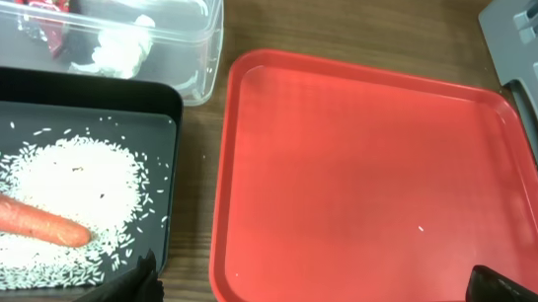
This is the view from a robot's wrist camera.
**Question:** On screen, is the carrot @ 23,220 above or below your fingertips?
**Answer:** Above.

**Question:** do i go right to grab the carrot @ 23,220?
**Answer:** No.

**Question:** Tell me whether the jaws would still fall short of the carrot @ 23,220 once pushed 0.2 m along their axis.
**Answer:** No.

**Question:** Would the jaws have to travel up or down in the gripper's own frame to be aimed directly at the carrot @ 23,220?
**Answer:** Down.

